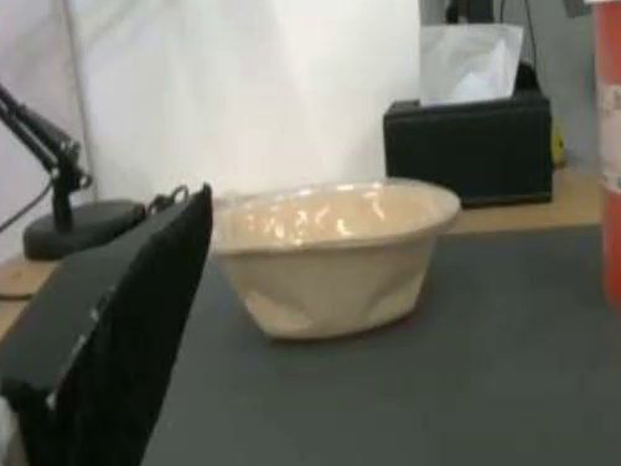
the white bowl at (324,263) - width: 15.5 cm
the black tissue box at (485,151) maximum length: 19.6 cm
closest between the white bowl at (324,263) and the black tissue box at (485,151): The white bowl
